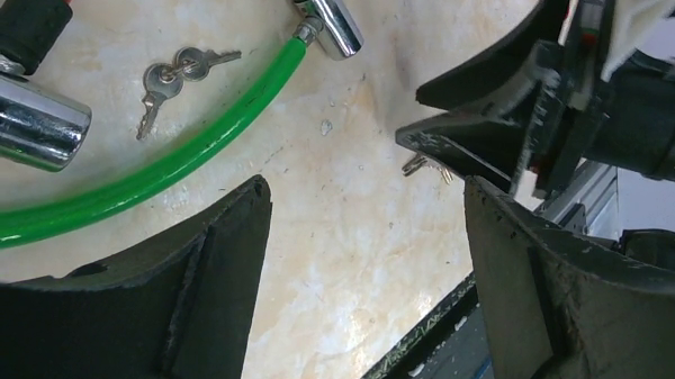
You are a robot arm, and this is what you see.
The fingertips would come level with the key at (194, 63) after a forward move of 5.9 centimeters.
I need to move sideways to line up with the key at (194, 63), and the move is 7.4 centimeters to the left.
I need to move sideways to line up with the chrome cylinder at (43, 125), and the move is 9.9 centimeters to the left.
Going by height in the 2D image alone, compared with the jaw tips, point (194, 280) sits lower.
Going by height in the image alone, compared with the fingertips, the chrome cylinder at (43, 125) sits higher.
